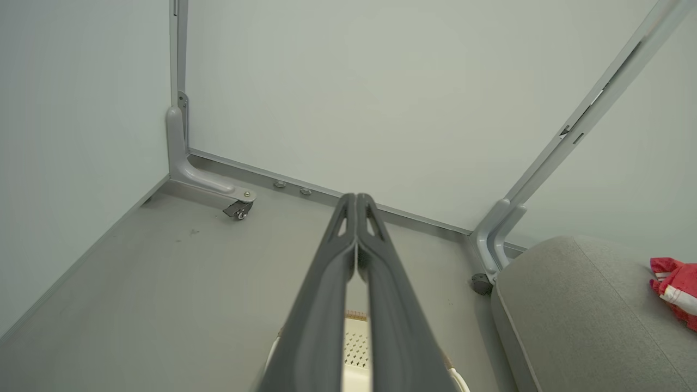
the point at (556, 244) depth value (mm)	563
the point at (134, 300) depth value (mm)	467
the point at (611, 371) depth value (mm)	376
